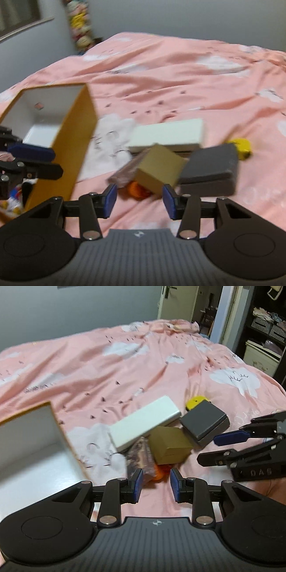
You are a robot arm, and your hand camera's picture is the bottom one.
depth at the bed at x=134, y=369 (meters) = 0.541
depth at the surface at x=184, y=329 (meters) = 1.060
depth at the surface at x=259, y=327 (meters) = 1.353
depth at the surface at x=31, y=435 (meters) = 0.258
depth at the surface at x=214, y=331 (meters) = 2.870
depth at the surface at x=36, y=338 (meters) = 1.290
